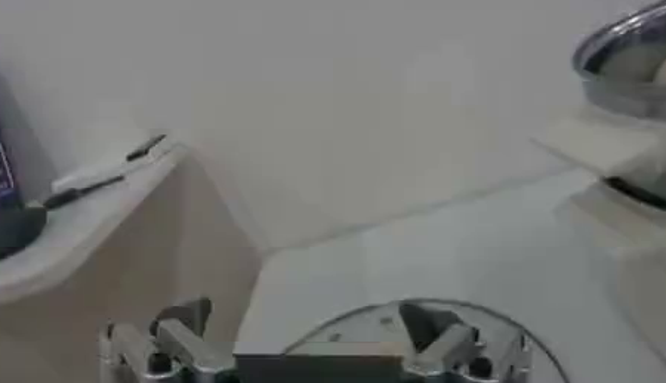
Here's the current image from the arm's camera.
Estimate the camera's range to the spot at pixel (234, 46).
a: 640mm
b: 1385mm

a: 640mm

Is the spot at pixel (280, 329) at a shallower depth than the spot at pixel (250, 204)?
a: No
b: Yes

b: Yes

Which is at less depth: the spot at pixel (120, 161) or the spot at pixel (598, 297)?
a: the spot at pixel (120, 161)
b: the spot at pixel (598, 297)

b: the spot at pixel (598, 297)

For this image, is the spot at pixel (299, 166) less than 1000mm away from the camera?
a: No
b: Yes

b: Yes

